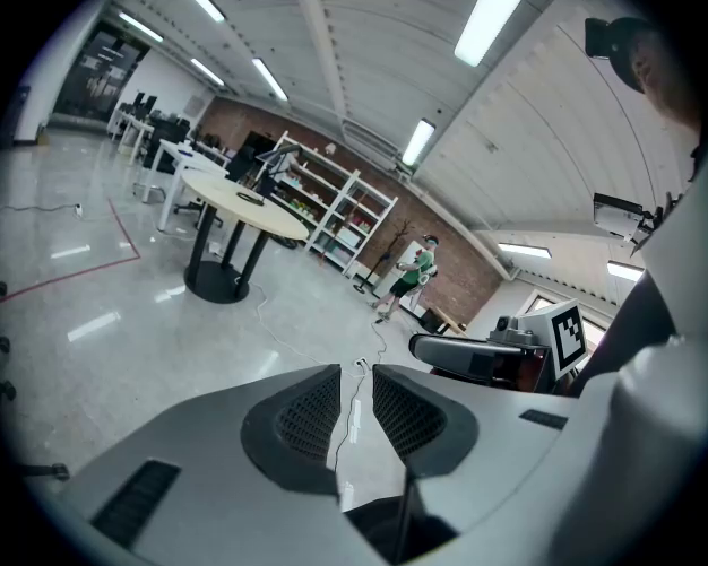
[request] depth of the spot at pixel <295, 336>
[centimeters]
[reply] Roughly 131.5 cm
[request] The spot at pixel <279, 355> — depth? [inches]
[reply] Roughly 41.9 in
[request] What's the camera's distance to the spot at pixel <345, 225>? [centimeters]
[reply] Roughly 313.0 cm
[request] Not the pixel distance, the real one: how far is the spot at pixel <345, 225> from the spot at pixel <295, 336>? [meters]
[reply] Roughly 2.394 m
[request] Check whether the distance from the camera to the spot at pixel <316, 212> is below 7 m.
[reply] Yep
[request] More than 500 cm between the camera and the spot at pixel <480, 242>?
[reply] Nope
